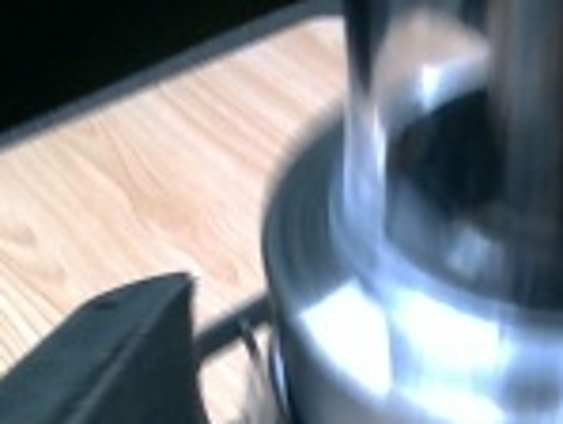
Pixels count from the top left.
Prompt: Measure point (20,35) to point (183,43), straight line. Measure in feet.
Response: 1 foot

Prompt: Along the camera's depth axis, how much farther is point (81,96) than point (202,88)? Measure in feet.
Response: 4 feet

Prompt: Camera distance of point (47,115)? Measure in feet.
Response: 6 feet

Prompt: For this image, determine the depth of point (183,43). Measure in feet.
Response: 6 feet

